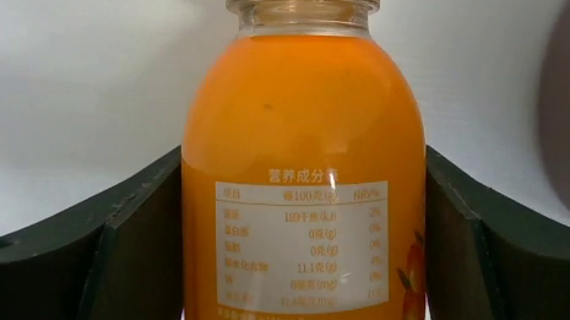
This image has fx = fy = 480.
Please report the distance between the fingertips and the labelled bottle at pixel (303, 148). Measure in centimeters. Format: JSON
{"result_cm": 5.3}
